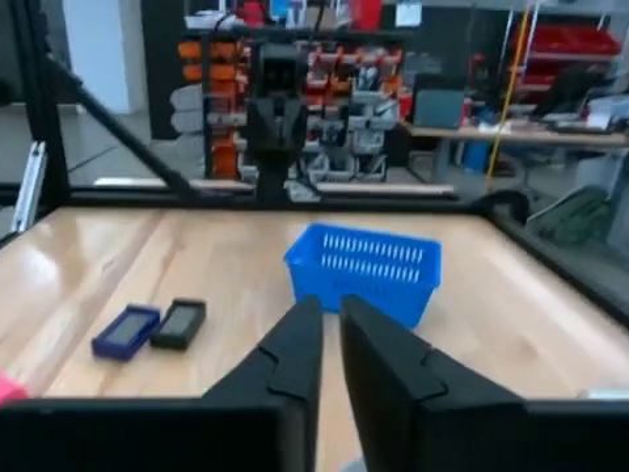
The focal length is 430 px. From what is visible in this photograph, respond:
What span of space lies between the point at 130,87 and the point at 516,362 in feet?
15.558

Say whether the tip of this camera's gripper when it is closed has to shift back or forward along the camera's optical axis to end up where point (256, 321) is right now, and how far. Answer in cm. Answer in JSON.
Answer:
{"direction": "forward", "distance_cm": 30.6}

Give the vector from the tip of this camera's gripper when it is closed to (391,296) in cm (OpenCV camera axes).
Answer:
(6.7, 3.7, 29.0)

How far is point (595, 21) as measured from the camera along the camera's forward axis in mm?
3916

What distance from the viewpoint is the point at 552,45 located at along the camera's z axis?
3524mm

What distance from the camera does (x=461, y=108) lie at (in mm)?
2133

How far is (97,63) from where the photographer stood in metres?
4.221

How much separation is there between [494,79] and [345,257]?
144.40 inches

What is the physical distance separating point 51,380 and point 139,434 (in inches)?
14.10

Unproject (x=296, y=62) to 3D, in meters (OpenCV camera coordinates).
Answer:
(-0.022, -0.209, 0.511)

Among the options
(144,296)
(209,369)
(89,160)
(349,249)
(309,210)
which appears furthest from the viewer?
(89,160)

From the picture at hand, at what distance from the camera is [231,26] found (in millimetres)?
2292

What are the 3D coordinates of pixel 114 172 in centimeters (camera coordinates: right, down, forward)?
(-156.6, -49.7, 321.9)

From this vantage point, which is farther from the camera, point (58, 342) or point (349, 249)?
point (349, 249)

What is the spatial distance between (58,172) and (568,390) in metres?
0.730

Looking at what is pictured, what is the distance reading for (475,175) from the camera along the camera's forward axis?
11.525 ft

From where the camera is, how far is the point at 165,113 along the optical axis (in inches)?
138.00

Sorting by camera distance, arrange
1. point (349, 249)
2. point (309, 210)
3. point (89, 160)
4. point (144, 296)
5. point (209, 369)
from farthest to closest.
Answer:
1. point (89, 160)
2. point (309, 210)
3. point (349, 249)
4. point (144, 296)
5. point (209, 369)

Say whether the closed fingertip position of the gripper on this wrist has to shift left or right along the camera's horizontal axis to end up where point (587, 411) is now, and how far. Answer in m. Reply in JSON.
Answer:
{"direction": "right", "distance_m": 0.019}

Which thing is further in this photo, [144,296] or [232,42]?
[232,42]

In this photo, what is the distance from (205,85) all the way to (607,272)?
2434mm

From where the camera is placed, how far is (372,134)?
219.4cm

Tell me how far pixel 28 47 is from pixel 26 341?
18.05 inches

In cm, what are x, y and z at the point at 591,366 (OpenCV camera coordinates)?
(24.2, 11.5, 38.5)

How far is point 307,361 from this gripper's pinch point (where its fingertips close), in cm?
4.1

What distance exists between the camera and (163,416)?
34 millimetres

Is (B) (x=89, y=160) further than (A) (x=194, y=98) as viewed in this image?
Yes
